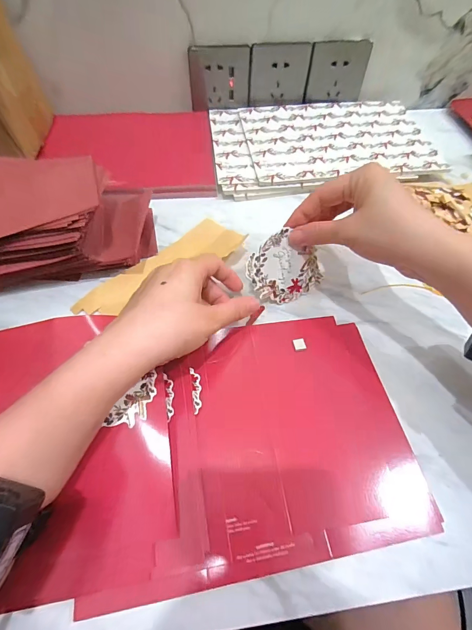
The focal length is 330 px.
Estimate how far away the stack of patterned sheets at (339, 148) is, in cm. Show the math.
Edges: (215, 178), (440, 154)
True size ~ 31.7 cm
Size in pixels = sqrt((440 - 215)**2 + (178 - 154)**2) = 226 px
Depth = focal length * true size / size in pixels = 330 * 31.7 / 226 = 46.3 cm
